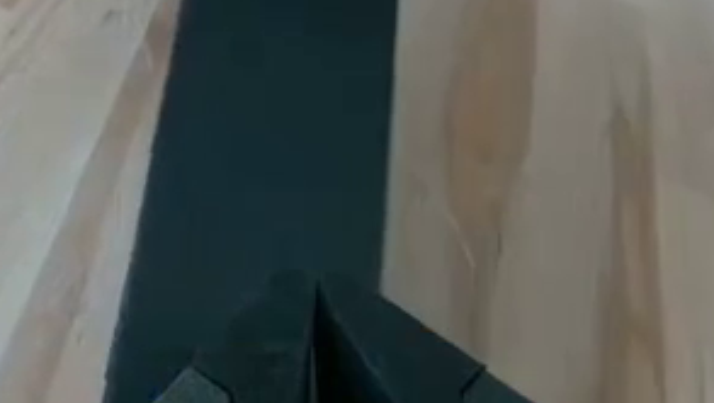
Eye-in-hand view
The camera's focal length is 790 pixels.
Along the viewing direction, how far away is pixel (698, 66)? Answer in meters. Depth: 0.313 meters.
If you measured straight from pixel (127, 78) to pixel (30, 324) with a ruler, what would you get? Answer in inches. My estimate is 3.3 inches.
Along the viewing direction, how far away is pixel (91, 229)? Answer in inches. Roughly 8.3 inches from the viewpoint.
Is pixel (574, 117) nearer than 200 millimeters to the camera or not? nope
